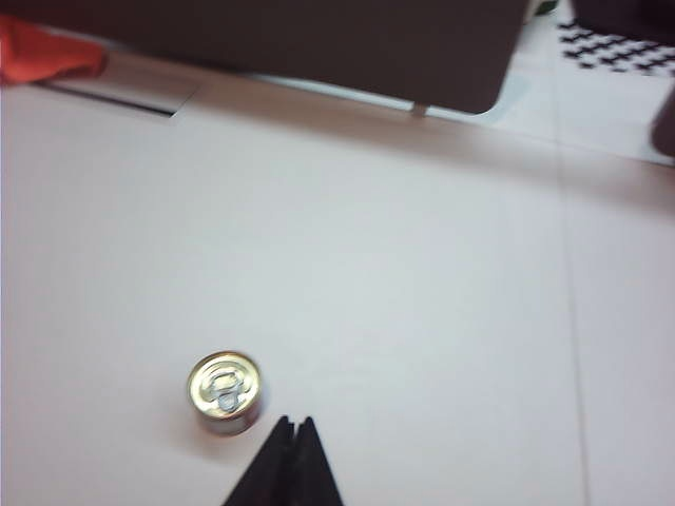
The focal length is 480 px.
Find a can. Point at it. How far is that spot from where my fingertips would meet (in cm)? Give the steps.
Where the fingertips would meet: pixel (298, 438), depth ~ 9.6 cm
Can: pixel (224, 382), depth ~ 36.4 cm
Ahead = object depth - fingertip depth = 36.4 - 9.6 = 26.8 cm
Right of the fingertips ~ -8.2 cm
Down from the fingertips ~ 6.2 cm
Distance = sqrt(ahead**2 + right**2 + down**2) = sqrt(26.8**2 + (-8.2)**2 + 6.2**2) = 28.7 cm
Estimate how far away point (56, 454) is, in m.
0.353
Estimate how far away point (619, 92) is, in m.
0.810
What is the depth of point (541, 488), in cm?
36.7
